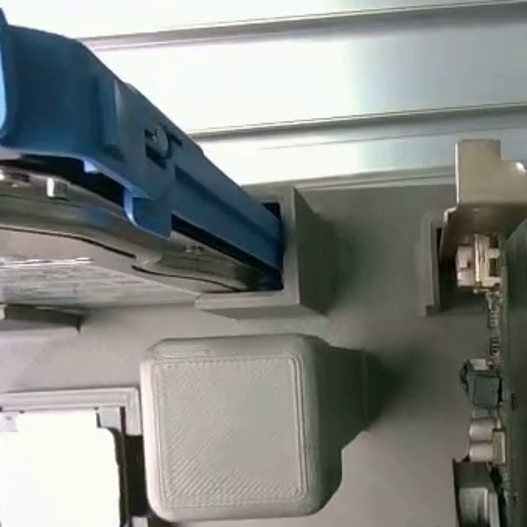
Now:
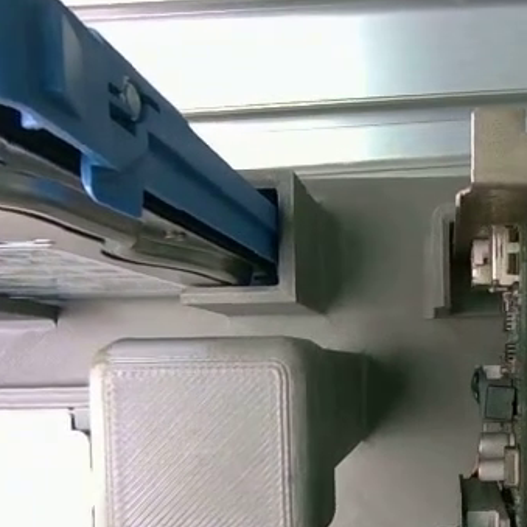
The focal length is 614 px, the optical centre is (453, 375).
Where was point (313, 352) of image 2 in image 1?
[320, 347]
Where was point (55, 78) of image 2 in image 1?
[110, 133]
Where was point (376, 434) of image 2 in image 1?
[377, 423]
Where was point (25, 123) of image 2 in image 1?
[87, 169]
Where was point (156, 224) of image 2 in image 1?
[179, 241]
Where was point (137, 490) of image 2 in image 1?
[181, 460]
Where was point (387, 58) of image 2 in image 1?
[377, 78]
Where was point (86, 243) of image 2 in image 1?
[121, 259]
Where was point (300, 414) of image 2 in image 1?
[311, 396]
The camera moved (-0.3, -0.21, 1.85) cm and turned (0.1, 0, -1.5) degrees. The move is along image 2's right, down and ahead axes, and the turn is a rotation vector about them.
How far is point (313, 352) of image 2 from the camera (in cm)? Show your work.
Same point in image 1: (320, 347)
Lens distortion: small
With the camera's turn undone = (320, 347) rotated by (-0.1, 0, 1.5) degrees = (321, 345)
Parallax in x = 321 − 313 = 8 px, too small to triangulate
Estimated depth ≈ 8.1 cm
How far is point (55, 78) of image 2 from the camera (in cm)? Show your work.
Same point in image 1: (110, 133)
Lens distortion: too large to triangulate
Estimated depth ≈ 7.0 cm
